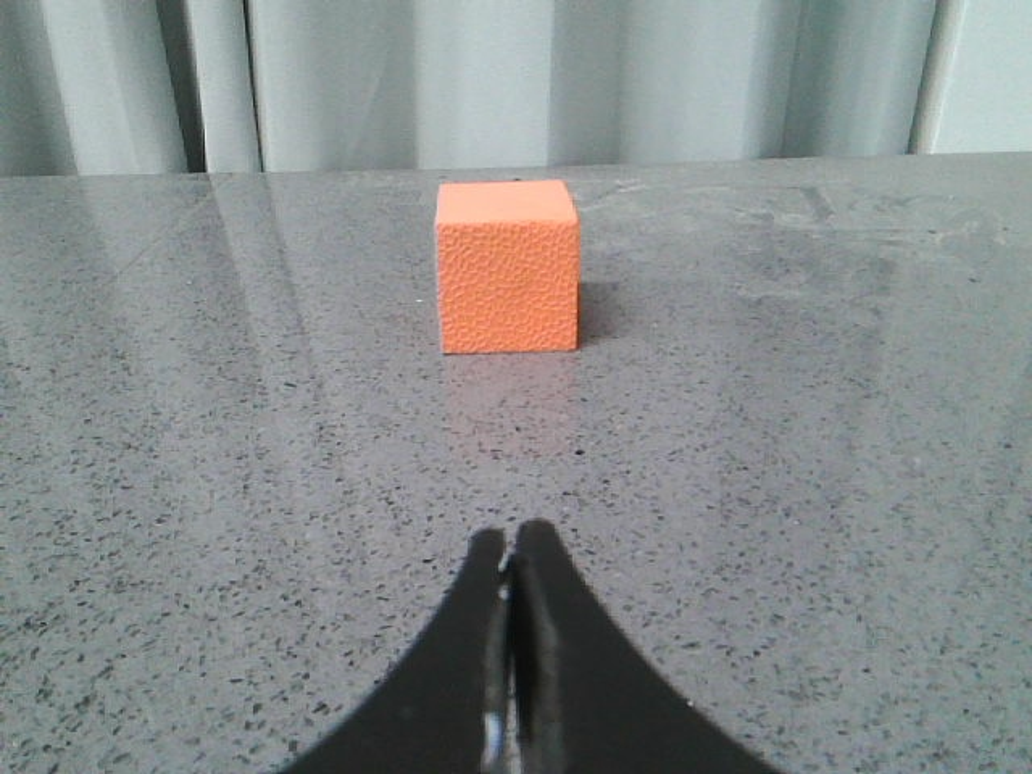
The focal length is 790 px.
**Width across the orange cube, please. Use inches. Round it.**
2 inches

